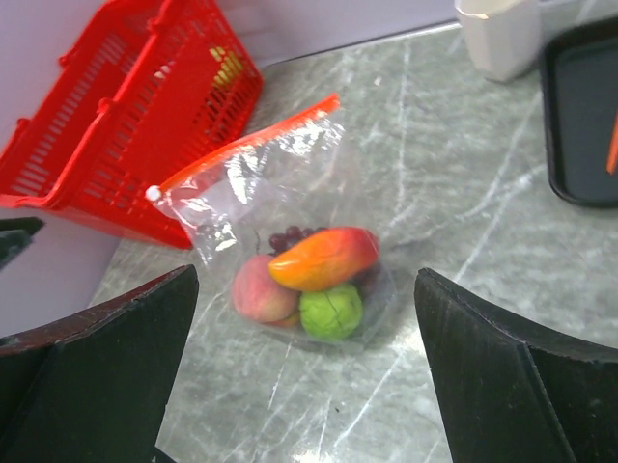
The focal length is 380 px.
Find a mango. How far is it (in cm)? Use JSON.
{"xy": [323, 257], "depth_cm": 37.1}
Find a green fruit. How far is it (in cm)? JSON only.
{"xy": [330, 311], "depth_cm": 38.8}
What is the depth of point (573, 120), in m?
0.41
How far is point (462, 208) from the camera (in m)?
0.44
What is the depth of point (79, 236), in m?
0.76
